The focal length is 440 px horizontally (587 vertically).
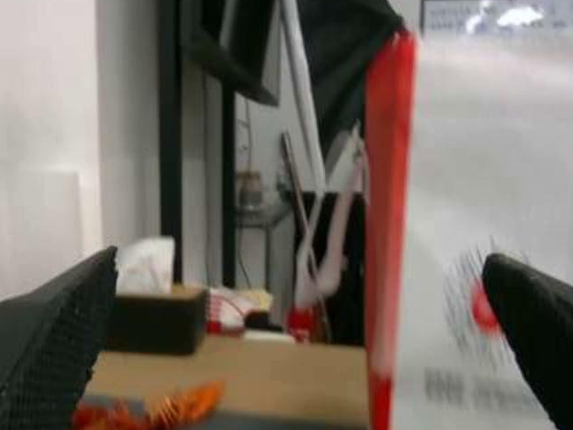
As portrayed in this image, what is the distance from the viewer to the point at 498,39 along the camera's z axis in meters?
0.207

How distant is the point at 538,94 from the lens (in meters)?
0.204

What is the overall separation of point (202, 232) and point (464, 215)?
108.1cm

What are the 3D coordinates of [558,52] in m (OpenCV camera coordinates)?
(0.120, -0.053, 0.202)

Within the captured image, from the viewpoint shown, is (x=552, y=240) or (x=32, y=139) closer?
(x=552, y=240)

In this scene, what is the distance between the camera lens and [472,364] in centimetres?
21.7

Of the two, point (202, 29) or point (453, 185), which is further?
point (202, 29)

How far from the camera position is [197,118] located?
3.847ft

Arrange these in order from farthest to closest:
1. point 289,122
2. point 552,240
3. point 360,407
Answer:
point 289,122
point 360,407
point 552,240

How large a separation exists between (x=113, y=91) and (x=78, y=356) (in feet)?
2.829

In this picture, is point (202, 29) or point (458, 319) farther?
point (202, 29)

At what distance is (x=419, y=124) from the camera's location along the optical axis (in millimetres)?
213

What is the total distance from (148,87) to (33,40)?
251 mm

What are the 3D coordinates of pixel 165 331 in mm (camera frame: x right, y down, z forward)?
(-205, 148, 727)

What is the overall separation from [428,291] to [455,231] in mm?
25

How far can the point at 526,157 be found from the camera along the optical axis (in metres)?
0.207

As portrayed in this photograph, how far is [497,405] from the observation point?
0.707 feet

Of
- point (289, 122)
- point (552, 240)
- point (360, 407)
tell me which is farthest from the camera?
point (289, 122)

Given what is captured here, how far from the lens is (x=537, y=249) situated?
0.208m

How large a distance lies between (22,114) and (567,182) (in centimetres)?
91.2

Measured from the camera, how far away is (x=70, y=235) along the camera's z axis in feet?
2.640

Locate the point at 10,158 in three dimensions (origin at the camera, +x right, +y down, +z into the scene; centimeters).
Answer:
(-55.0, -8.5, 84.6)

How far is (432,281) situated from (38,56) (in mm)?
853
